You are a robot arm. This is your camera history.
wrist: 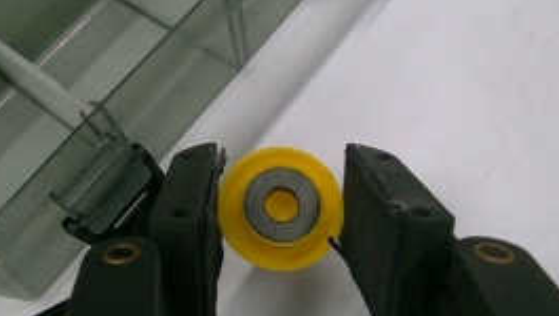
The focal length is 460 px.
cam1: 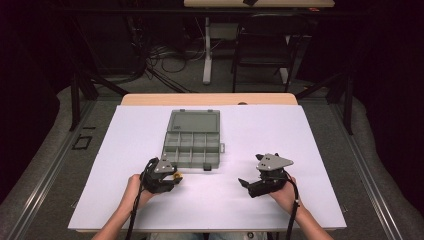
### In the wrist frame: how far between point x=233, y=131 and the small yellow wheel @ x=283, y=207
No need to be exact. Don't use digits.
Two inches.

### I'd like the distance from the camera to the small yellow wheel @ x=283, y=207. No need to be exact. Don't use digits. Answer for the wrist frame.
Four inches.

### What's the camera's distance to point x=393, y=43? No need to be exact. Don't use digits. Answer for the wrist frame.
Six inches.

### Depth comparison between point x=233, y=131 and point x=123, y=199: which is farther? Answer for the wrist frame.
Point x=233, y=131.

